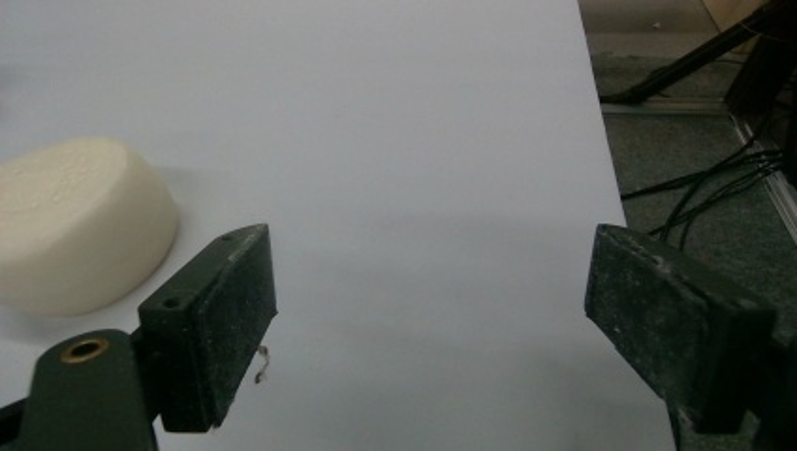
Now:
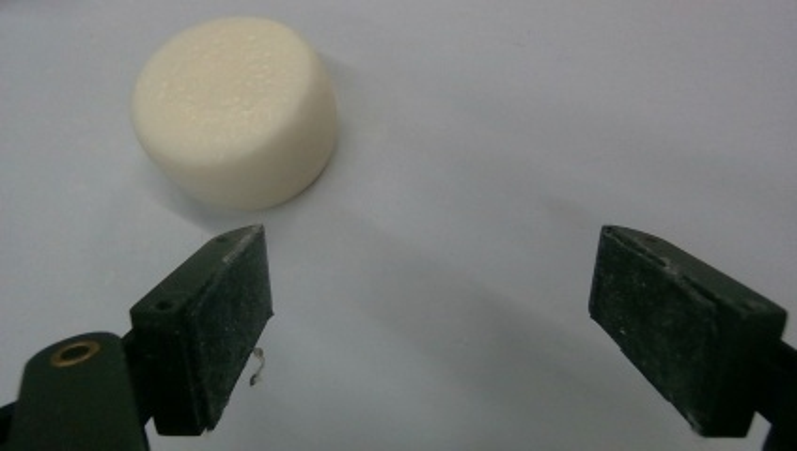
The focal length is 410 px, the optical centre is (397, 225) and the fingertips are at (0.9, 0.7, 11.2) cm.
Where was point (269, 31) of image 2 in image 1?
[88, 143]
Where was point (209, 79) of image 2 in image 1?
[23, 190]
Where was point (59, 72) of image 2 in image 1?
out of view
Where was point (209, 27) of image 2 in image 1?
[31, 153]
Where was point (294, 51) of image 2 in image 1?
[109, 151]
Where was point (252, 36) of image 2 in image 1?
[71, 150]
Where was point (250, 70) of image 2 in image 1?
[65, 173]
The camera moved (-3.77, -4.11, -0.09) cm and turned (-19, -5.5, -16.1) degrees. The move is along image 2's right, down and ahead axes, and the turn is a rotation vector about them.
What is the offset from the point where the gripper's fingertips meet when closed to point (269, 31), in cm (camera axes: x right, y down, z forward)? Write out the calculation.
In image 1: (88, 143)
Lens distortion: small
Corrected for the turn = (88, 143) rotated by (19, 5.5, 16.1) degrees = (158, -93)
Disparity in y = -93 - 31 = -124 px
Pixels from centre = -93 - 225 = -318 px
Depth = (focal length * move down - pixels from centre * move ahead) / disparity = (410 * (-4.11) - (-318) * (-0.09)) / (-124) = (-1685.1 - 28.62) / (-124) = -1713.72 / (-124) = 13.8 cm
Right of the camera = (x - centre x) * depth / focal length = (269 - 397) * 13.8 / 410 = -4.3 cm
Down from the camera = (y - centre y) * depth / focal length = (31 - 225) * 13.8 / 410 = -6.5 cm
Offset = (right, down, depth) - fingertips = (-4.3, -6.5, 13.8) - (0.9, 0.7, 11.2) = (-5.2, -7.2, 2.6) cm
If I closed now, would that point be between the fingertips? no
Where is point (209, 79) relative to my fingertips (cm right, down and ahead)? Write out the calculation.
In image 1: (23, 190)
Lens distortion: small
Corrected for the turn = (23, 190) rotated by (19, 5.5, 16.1) degrees = (92, -53)
Disparity in y = -53 - 79 = -132 px
Pixels from centre = -53 - 225 = -278 px
Depth = (focal length * move down - pixels from centre * move ahead) / disparity = (410 * (-4.11) - (-278) * (-0.09)) / (-132) = (-1685.1 - 25.02) / (-132) = -1710.12 / (-132) = 13.0 cm
Right of the camera = (x - centre x) * depth / focal length = (209 - 397) * 13.0 / 410 = -6.0 cm
Down from the camera = (y - centre y) * depth / focal length = (79 - 225) * 13.0 / 410 = -4.6 cm
Offset = (right, down, depth) - fingertips = (-6.0, -4.6, 13.0) - (0.9, 0.7, 11.2) = (-6.9, -5.3, 1.8) cm
If I closed now, would that point be between the fingertips? no
